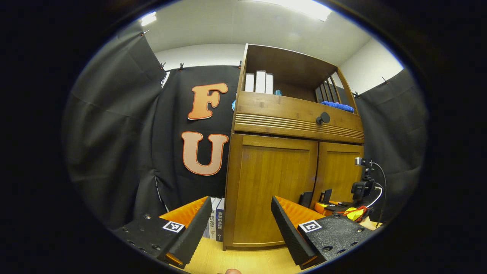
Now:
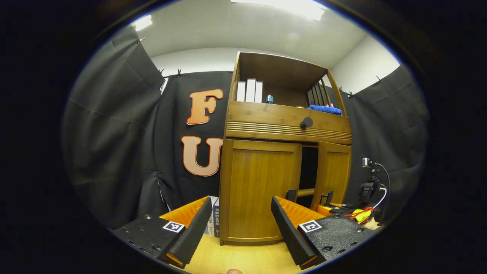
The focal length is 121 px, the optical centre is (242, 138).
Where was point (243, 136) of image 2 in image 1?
[254, 130]
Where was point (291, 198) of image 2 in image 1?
[306, 201]
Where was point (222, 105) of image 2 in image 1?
[226, 100]
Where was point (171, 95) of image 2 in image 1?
[172, 89]
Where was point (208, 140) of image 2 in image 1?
[211, 137]
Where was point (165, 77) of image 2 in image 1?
[166, 71]
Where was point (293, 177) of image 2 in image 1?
[308, 177]
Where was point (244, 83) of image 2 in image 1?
[253, 75]
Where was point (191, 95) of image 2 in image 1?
[193, 89]
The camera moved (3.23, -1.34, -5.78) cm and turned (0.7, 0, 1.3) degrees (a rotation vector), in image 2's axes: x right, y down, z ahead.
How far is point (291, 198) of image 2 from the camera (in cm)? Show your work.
In image 1: (306, 201)
Lens distortion: too large to triangulate
Estimated depth ≈ 34.1 cm
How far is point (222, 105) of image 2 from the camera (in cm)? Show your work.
In image 1: (226, 100)
Lens distortion: too large to triangulate
Estimated depth ≈ 85.2 cm
